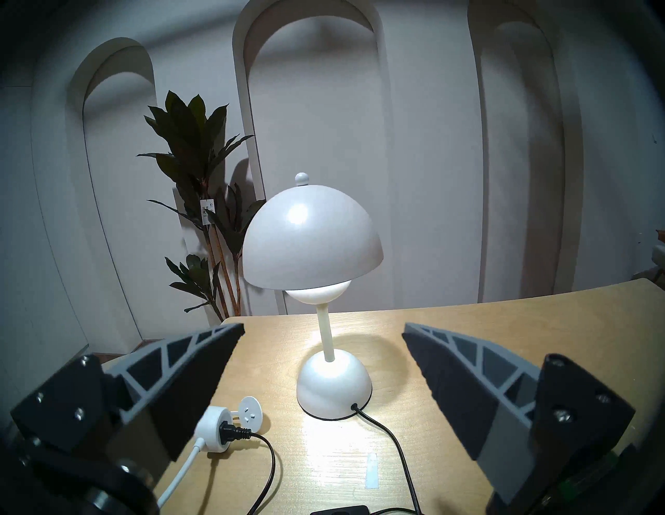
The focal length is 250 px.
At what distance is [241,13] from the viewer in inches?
45.38

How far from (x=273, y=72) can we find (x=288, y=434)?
1.799m

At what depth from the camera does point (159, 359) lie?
0.074 metres

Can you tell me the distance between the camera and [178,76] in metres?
1.250

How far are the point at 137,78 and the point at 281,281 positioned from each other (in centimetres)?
215.2

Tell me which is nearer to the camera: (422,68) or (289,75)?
(422,68)

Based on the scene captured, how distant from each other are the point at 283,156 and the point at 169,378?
1.684 metres

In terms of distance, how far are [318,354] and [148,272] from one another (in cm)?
204.4

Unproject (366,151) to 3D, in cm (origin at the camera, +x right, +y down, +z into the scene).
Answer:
(23.7, -66.0, 156.8)

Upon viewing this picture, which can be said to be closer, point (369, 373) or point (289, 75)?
point (369, 373)

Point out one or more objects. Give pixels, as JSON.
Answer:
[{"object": "white cable", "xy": [183, 471]}]

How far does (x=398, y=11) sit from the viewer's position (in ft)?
3.795

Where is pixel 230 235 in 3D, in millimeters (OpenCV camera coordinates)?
(-531, -112, 1348)

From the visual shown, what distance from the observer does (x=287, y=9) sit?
1314 millimetres

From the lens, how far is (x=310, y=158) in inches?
62.52

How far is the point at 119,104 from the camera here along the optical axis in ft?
4.836

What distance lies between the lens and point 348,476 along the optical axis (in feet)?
0.843

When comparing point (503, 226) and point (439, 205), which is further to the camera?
point (503, 226)
